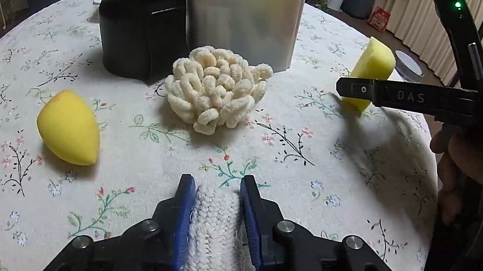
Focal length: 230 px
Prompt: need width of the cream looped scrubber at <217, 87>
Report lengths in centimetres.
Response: 6.0 cm

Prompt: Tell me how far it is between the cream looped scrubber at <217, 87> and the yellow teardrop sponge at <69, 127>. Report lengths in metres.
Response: 0.091 m

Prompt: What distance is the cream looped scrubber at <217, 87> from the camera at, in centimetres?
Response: 13.8 cm

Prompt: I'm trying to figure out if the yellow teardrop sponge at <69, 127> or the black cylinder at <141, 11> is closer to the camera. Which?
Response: the yellow teardrop sponge

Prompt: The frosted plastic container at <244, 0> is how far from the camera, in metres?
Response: 0.158 m

